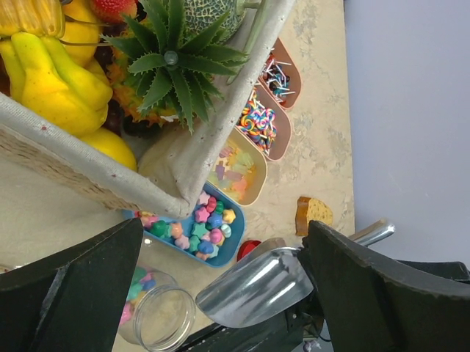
<question>Is the pink star-shaped candy at (201,214) positioned to the left or right of the gripper in this frame?
Options: right | left</question>
<answer>left</answer>
<question>Check whether the pineapple at (164,69) sits less than 200 mm away from the jaw tips.
Options: No | Yes</question>
<answer>Yes</answer>
<question>would 84 mm of forward travel leave the gripper short of the pink star-shaped candy at (201,214)
Options: Yes | No</question>
<answer>Yes</answer>
<question>How far ahead of the fingertips is the shiny metal scoop at (268,281), measured along the gripper's pointing direction?</question>
<answer>15 mm.</answer>
<question>distance from fingertips to the blue tray at (228,251)?
Options: 317 mm | 641 mm</question>
<answer>317 mm</answer>
